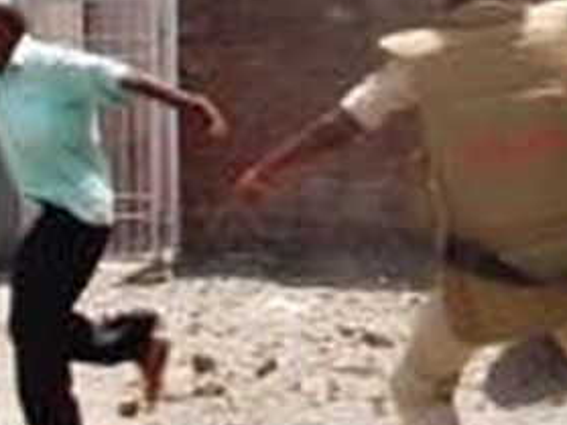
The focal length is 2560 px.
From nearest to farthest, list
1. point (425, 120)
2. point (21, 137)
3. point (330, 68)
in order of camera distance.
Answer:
point (425, 120) → point (21, 137) → point (330, 68)

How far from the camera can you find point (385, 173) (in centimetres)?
1307

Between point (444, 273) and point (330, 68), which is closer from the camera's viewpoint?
point (444, 273)

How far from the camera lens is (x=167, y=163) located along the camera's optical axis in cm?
1406

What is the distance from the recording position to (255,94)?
1349cm

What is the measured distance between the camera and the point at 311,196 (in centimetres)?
1332

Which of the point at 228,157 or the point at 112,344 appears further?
the point at 228,157

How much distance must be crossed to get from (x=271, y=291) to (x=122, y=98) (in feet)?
13.2

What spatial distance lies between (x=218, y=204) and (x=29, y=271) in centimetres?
518

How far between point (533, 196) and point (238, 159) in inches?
280

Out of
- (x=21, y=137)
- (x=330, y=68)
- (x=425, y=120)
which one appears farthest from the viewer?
(x=330, y=68)

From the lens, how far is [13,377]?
1083cm

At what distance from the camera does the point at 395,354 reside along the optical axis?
425 inches

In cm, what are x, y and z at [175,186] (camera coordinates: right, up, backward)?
(-58, 14, -1385)

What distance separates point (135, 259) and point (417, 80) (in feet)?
25.1

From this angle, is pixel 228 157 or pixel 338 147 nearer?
pixel 338 147

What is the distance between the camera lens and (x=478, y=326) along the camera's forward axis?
6.62m

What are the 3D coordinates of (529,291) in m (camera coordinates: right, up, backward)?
(0.63, -0.20, -6.57)

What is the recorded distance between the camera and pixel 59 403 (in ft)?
28.1

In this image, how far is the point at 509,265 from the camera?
6569 millimetres

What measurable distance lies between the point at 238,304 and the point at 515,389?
8.96 feet

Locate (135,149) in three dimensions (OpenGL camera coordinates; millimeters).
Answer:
(-835, 354, -14388)

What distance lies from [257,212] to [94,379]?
2.89m
